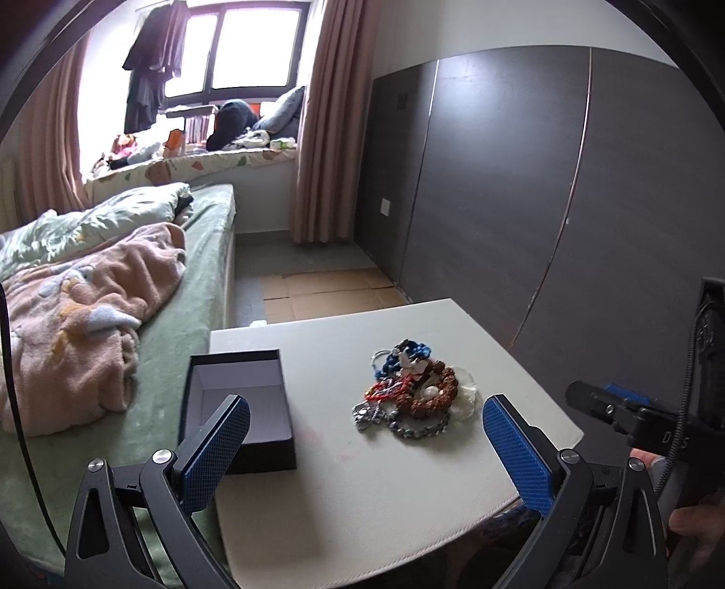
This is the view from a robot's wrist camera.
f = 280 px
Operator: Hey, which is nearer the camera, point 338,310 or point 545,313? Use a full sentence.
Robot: Checking point 338,310 against point 545,313, the one with less depth is point 545,313.
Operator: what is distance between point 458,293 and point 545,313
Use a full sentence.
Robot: Measured point to point, point 458,293 and point 545,313 are 39.0 cm apart.
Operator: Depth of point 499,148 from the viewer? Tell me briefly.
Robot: The camera depth at point 499,148 is 70.0 cm.
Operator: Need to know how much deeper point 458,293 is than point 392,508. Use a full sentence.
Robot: Behind point 392,508, at a greater camera distance, sits point 458,293, by 80.5 cm.
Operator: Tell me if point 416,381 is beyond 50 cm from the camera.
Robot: No.
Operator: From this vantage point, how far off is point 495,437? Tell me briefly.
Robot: From the lens, point 495,437 is about 9.2 cm away.
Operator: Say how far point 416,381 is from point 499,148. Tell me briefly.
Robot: Point 416,381 and point 499,148 sit about 80.1 cm from each other.
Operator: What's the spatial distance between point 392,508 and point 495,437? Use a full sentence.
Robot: The vector from point 392,508 to point 495,437 has a length of 18.0 cm.
